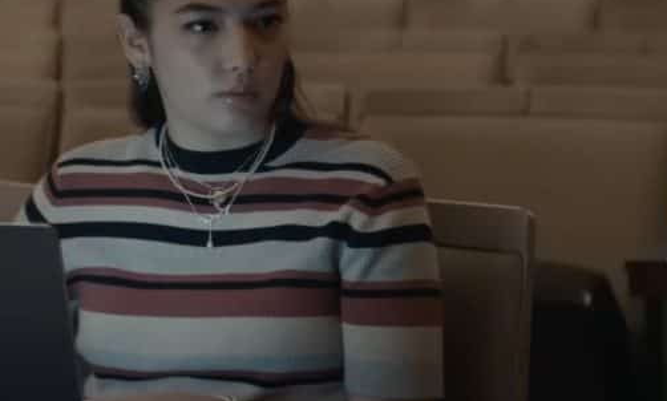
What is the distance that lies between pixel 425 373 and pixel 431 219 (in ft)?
0.99

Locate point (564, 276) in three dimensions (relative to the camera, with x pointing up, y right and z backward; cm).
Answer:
(-11, 33, -266)

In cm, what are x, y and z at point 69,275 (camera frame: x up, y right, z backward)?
(-8, -27, -191)

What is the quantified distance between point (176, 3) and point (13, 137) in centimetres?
153

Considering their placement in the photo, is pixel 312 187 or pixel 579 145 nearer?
pixel 312 187

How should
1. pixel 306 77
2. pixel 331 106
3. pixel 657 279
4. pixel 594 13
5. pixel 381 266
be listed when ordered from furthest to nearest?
pixel 594 13 → pixel 306 77 → pixel 331 106 → pixel 657 279 → pixel 381 266

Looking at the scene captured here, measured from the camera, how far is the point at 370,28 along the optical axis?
487 centimetres

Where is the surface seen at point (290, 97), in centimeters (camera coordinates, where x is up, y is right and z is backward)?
(11, -4, -190)

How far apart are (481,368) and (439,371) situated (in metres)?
0.18

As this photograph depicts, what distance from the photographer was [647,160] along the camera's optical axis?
116 inches

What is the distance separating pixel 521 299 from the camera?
1.94m

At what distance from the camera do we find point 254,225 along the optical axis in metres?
1.81

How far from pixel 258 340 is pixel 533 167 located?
1294 millimetres

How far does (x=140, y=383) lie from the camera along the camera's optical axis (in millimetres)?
1858

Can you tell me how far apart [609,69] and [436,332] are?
2.08 metres

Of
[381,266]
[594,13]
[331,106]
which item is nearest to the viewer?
[381,266]

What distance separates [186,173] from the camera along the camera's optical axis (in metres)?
1.88

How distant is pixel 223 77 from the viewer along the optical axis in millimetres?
1815

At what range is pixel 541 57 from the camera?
3.93 meters

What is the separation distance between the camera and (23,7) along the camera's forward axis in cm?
586

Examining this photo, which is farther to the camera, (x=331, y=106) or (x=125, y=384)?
(x=331, y=106)

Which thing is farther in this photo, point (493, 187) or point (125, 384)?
point (493, 187)

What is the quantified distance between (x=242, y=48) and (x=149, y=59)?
16cm
